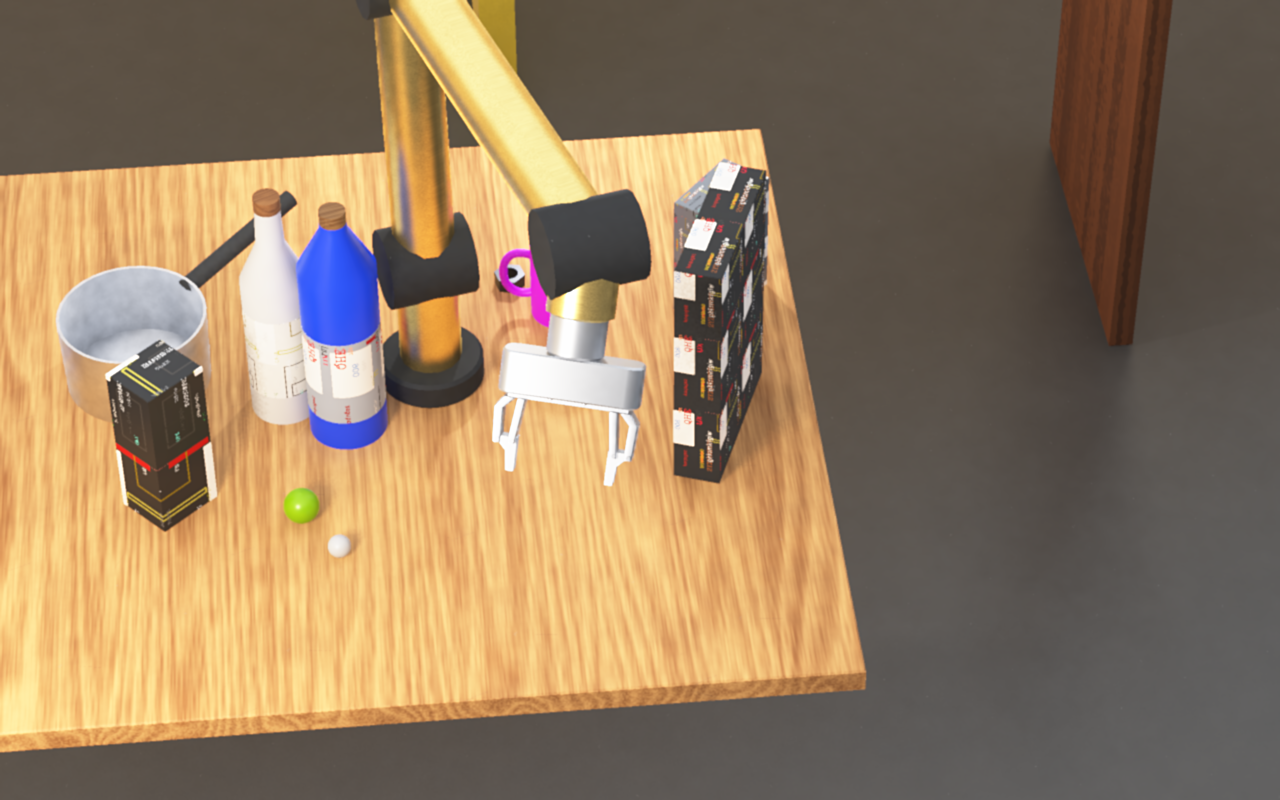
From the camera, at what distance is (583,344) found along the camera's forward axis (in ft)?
11.455

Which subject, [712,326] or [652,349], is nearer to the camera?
[712,326]

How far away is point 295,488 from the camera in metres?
3.948

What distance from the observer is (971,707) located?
4686mm

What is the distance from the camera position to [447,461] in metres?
3.979

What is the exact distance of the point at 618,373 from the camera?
3.498m

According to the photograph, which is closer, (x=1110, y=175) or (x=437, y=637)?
(x=437, y=637)

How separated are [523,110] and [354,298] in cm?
39.2

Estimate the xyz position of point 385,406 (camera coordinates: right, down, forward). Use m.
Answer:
(-0.287, 0.007, 4.001)

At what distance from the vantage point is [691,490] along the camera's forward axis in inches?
155.21

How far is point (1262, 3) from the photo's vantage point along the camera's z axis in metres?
5.857

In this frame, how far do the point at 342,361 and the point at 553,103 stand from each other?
5.976 ft

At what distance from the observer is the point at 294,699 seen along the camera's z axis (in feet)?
12.171

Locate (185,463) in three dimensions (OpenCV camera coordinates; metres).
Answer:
(-0.496, 0.069, 3.866)

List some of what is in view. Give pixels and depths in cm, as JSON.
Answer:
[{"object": "pot", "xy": [139, 318], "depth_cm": 413.4}]

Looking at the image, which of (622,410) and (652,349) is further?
(652,349)

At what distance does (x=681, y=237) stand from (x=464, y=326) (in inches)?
11.01

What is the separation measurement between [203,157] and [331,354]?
68.27 inches
